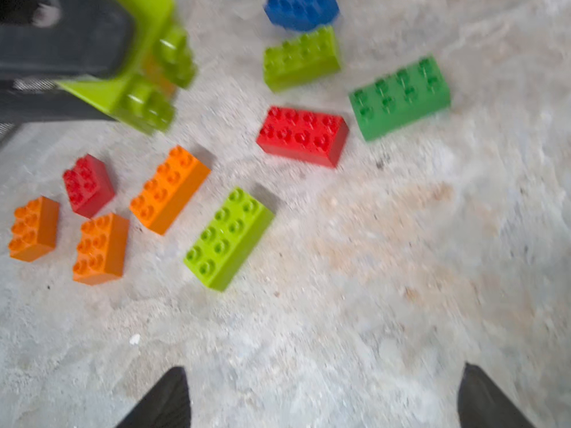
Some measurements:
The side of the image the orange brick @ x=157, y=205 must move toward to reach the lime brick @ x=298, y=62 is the right.
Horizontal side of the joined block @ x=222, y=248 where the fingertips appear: right
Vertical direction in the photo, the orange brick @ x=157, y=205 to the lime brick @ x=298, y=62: up.
